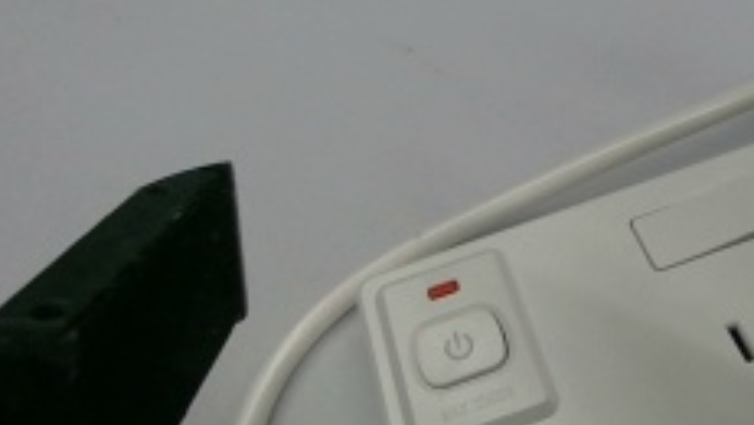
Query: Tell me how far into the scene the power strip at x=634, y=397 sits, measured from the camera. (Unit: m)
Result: roughly 0.133 metres
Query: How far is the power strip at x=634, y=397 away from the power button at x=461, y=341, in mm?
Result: roughly 35 millimetres
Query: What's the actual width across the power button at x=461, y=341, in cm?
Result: roughly 1.7 centimetres
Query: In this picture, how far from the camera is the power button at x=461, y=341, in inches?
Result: roughly 5.7 inches
